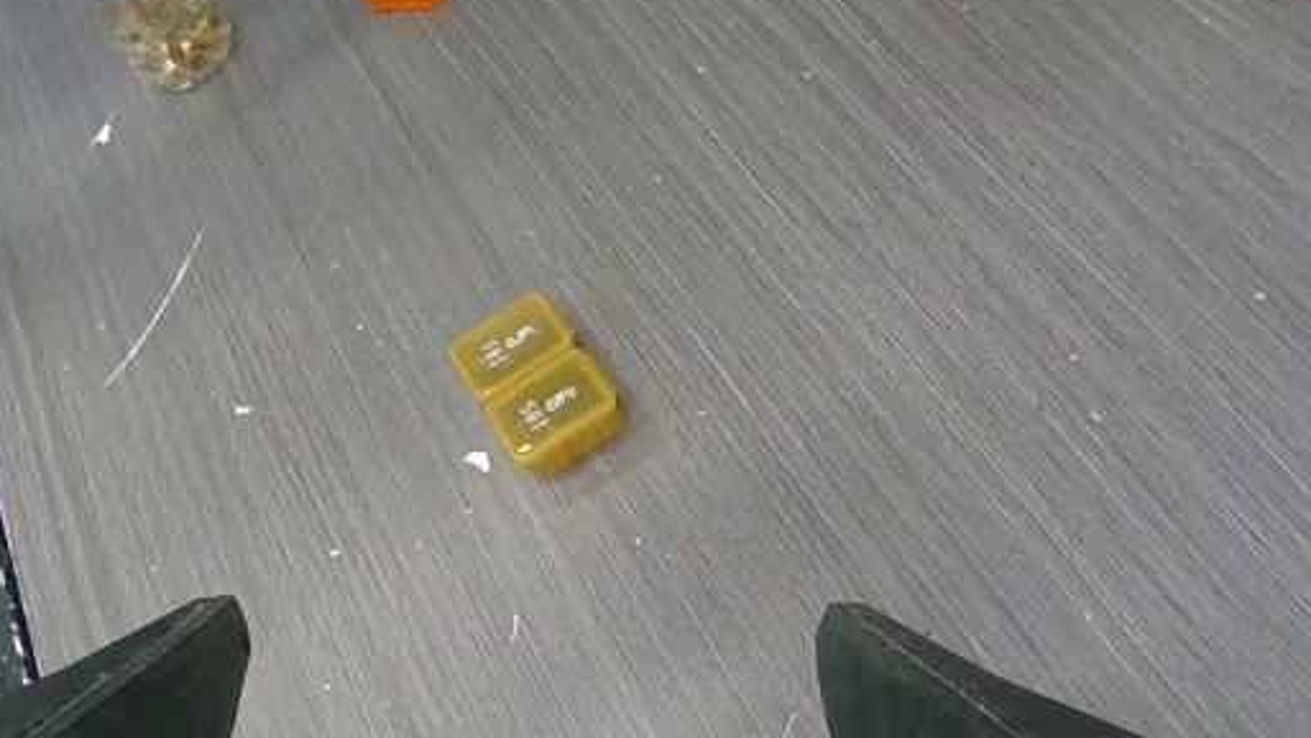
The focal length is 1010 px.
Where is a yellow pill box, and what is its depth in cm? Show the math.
Position in the image: (558, 414)
Endpoints: (506, 448), (608, 380)
Size in pixels = √((608 − 506)² + (448 − 380)²) = 123 px
True size ≈ 4.1 cm
Distance from the camera = focal length × true size ÷ size in pixels = 1010 × 4.1 ÷ 123 = 33.7 cm
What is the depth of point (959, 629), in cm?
30.1
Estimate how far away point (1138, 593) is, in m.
0.29
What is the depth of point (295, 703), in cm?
35.2
